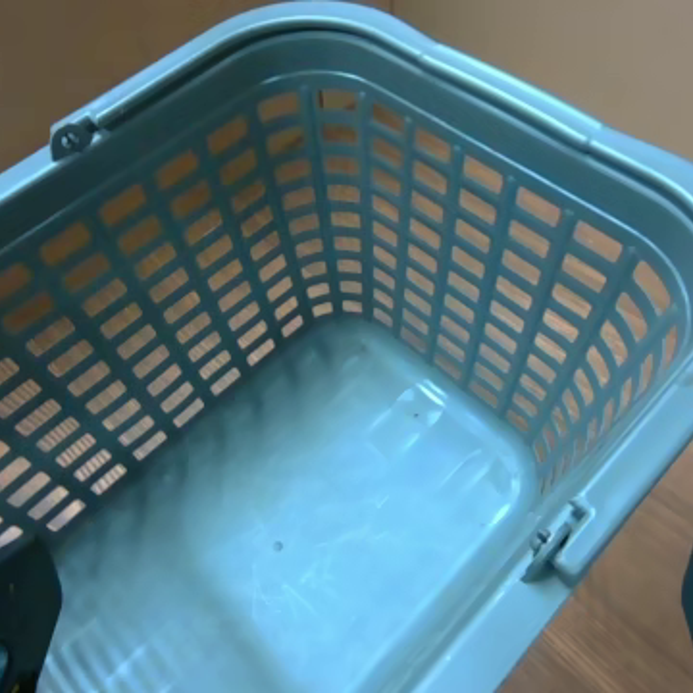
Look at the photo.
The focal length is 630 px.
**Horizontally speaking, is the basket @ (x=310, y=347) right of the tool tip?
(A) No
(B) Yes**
A

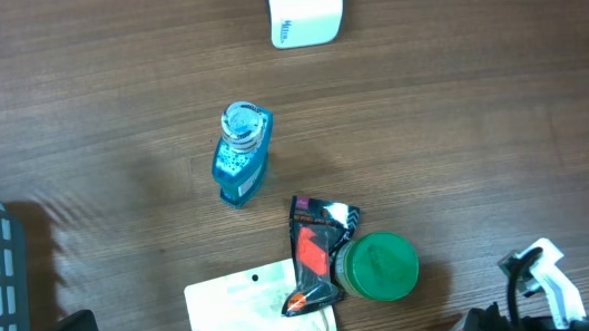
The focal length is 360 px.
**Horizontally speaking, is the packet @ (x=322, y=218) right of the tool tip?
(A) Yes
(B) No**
A

